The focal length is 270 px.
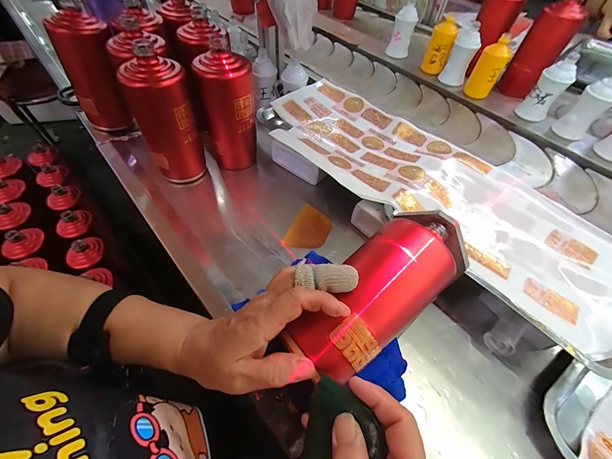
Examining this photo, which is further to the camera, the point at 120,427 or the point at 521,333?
the point at 521,333

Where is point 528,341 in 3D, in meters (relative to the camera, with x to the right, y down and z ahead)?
(0.276, 0.139, 0.334)

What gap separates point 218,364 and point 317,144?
0.374m

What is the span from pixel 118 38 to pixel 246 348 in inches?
17.89

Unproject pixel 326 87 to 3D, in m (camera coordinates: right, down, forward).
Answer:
(0.043, -0.300, 0.567)

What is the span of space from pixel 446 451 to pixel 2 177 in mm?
1069

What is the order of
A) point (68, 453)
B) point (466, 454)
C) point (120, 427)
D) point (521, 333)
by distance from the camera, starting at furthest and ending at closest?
point (521, 333) → point (466, 454) → point (120, 427) → point (68, 453)

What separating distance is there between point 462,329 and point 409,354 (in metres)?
0.087

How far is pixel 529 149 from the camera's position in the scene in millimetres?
542

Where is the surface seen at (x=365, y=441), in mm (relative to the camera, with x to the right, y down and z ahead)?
(40, 141, 179)

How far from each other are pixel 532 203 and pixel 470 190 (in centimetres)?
8.8

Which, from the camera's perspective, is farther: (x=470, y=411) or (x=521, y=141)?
(x=521, y=141)

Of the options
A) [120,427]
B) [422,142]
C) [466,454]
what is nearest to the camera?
[120,427]

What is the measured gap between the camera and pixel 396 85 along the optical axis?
2.154 ft

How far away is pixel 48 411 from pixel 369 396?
0.211 m

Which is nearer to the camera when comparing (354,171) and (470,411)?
(470,411)

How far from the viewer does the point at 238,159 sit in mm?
478

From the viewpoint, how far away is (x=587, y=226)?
1.260 feet

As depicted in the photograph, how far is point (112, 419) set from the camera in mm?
194

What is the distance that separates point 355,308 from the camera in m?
0.228

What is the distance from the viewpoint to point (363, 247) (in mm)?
277

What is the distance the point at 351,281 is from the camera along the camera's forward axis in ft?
0.742

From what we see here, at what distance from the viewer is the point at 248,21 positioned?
0.816 m
